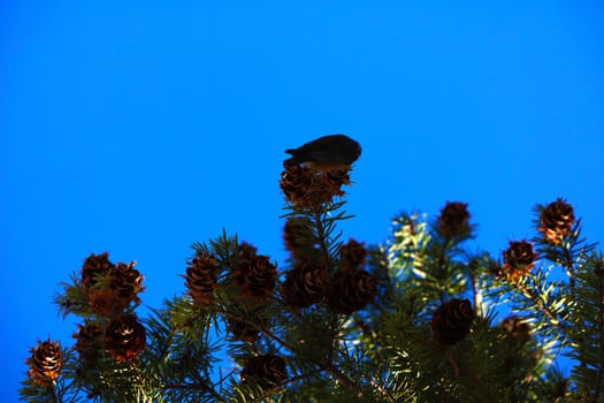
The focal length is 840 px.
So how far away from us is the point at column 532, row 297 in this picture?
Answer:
1.268 m.
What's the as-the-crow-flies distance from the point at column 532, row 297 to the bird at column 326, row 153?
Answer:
0.454 m.
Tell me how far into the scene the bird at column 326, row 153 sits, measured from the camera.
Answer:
1.018 m.
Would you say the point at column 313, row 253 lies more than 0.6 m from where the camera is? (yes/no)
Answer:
Yes.
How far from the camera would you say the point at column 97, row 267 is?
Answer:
1.160 m.
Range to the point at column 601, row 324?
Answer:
0.985 m.
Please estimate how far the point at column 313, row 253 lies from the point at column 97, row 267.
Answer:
0.304 m.
